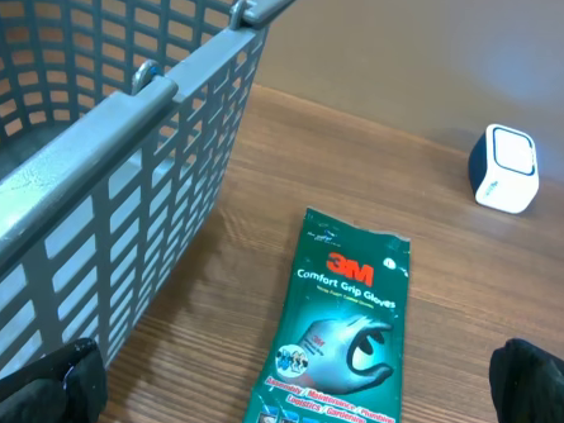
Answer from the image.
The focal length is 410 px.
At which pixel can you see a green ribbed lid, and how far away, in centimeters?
Green ribbed lid not visible.

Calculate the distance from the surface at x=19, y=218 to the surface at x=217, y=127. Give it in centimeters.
Approximately 20 cm.

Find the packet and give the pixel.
x=335, y=328

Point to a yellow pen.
Not in frame.

